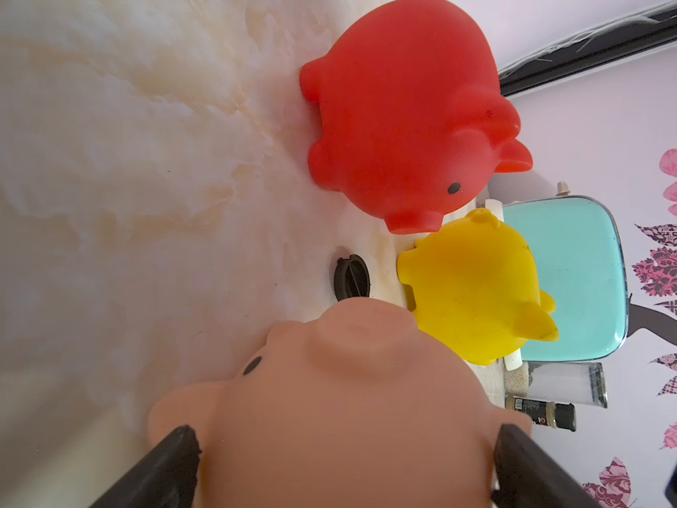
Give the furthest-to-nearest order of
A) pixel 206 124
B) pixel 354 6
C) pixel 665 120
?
pixel 665 120 > pixel 354 6 > pixel 206 124

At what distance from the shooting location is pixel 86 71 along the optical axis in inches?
4.35

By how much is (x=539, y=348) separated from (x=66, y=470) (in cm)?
63.3

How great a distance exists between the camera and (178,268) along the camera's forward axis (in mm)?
130

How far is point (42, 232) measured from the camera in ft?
0.32

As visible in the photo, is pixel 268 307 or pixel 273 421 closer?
pixel 273 421

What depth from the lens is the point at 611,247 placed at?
1.656 ft

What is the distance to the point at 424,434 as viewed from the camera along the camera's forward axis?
8.5cm

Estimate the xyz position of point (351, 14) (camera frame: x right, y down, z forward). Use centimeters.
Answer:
(1.1, -17.9, 27.2)

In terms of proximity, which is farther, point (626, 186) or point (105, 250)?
point (626, 186)

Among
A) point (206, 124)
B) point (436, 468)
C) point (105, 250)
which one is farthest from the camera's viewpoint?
point (206, 124)

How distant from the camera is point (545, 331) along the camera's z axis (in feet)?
0.81

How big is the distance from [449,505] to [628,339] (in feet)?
2.70

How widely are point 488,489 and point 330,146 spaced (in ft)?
0.53

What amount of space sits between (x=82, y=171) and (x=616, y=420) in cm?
94.7

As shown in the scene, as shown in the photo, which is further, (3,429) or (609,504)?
(609,504)

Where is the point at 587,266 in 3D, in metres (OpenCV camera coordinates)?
(0.384, 0.018, 0.520)

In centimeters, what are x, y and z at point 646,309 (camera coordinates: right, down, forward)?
(60.1, 10.2, 65.6)

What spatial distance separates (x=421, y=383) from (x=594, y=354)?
0.59 metres

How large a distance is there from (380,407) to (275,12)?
0.20 meters

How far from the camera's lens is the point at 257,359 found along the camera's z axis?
112 millimetres

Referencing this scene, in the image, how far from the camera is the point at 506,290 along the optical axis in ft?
0.84

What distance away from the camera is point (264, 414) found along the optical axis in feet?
0.30
